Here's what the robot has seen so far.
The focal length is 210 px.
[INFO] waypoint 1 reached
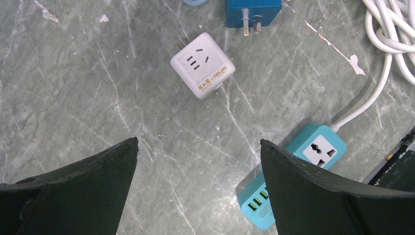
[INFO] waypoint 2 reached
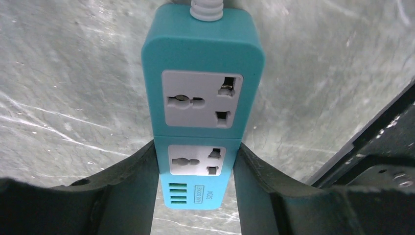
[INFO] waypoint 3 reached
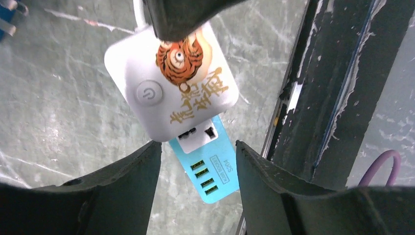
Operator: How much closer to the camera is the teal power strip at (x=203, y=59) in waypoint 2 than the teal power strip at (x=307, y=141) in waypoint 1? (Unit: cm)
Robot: 19.0
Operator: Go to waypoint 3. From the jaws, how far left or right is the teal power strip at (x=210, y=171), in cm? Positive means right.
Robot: +0.9
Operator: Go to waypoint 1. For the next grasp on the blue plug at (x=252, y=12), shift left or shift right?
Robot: right
